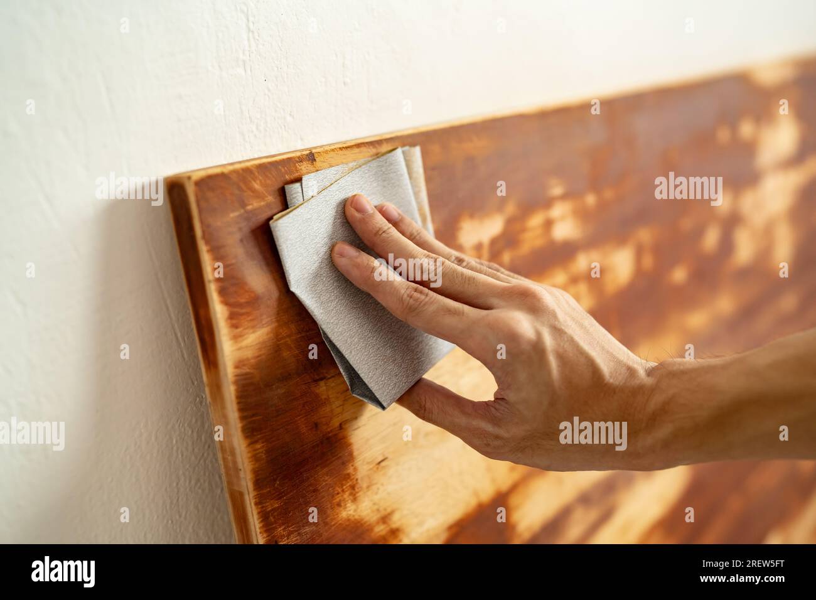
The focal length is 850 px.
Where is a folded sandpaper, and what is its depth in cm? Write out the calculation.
Pixel: (338, 299)
Opposite edges: (338, 166), (380, 407)
Size in the image = √((380 − 338)² + (407 − 166)²) = 245 px
Actual size ≈ 11.5 cm
Distance = focal length × actual size ÷ size in the image = 850 × 11.5 ÷ 245 = 39.9 cm
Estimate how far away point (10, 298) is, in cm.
34.7
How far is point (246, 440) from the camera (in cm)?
38.2
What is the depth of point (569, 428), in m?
0.404
